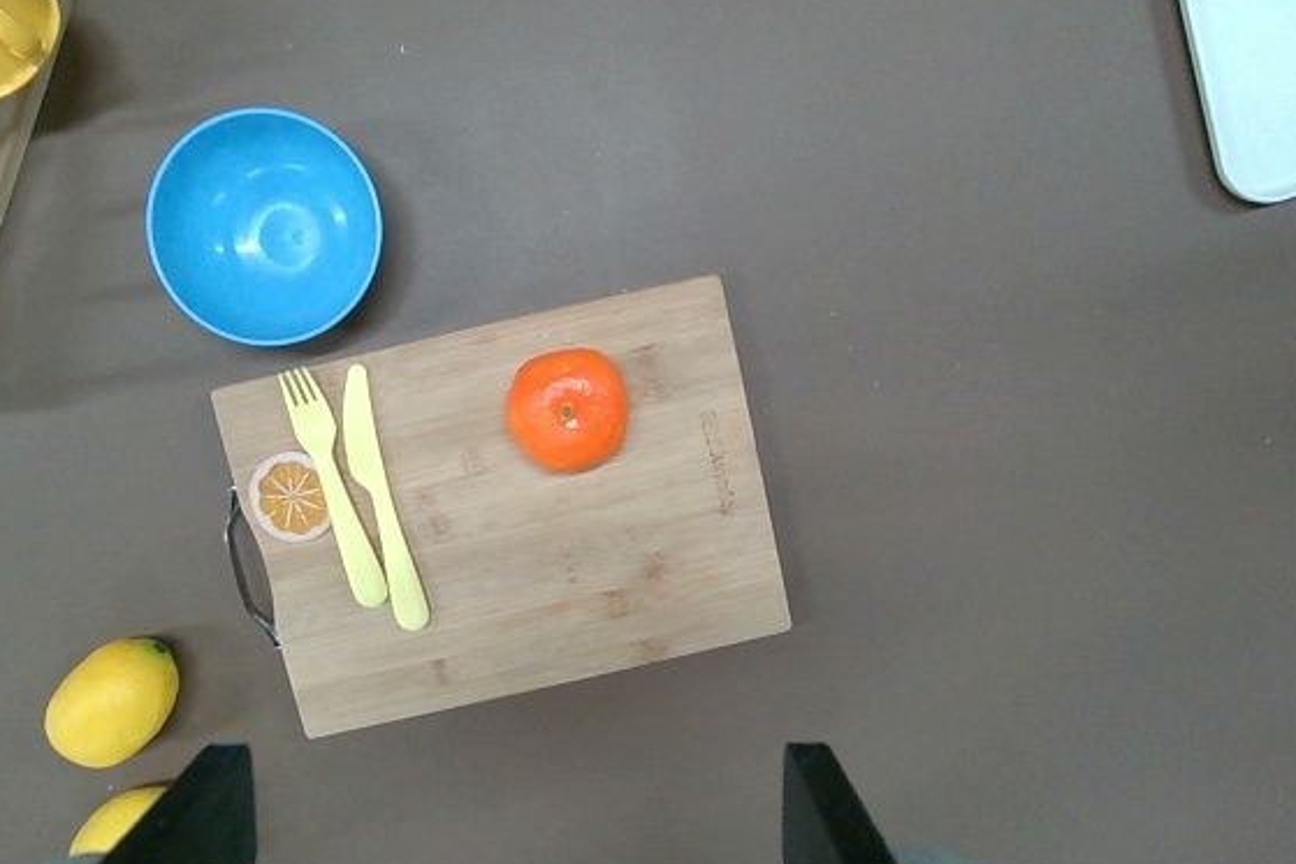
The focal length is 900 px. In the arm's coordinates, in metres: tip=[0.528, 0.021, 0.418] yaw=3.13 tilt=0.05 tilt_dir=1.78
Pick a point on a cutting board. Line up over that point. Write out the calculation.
Cutting board: pixel (629, 564)
Spot straight below the gripper: (553, 445)
Gap right in the picture ~ 0.046 m
Gap up in the picture ~ -0.087 m
Picture right, in the arm's axes = (cos(yaw), sin(yaw)) = (cos(3.13), sin(3.13)) = (-1.000, 0.012)
Picture up, in the arm's axes = (-sin(yaw), cos(yaw)) = (-0.012, -1.000)
Move = gap right * picture right + gap up * picture up = 0.046 * (-1.000, 0.012) + (-0.087) * (-0.012, -1.000) = (-0.045, 0.088) m
Target = tip + move = (0.528, 0.021) + (-0.045, 0.088) = (0.483, 0.109) m
Distance to move = sqrt((-0.045)**2 + 0.088**2) = 0.099 m
Lined up before the move (within 0.02 m)? 0.099 >= 0.02, so no
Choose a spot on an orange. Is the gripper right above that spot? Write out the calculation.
Orange: pixel (566, 397)
Spot straight below the gripper: (553, 445)
Gap right in the picture ~ 0.009 m
Gap up in the picture ~ 0.028 m
Picture right, in the arm's axes = (cos(yaw), sin(yaw)) = (cos(3.13), sin(3.13)) = (-1.000, 0.012)
Picture up, in the arm's axes = (-sin(yaw), cos(yaw)) = (-0.012, -1.000)
Move = gap right * picture right + gap up * picture up = 0.009 * (-1.000, 0.012) + 0.028 * (-0.012, -1.000) = (-0.009, -0.028) m
Target = tip + move = (0.528, 0.021) + (-0.009, -0.028) = (0.519, -0.007) m
Distance to move = sqrt((-0.009)**2 + (-0.028)**2) = 0.029 m
Lined up (within 0.02 m)? 0.029 >= 0.02, so no
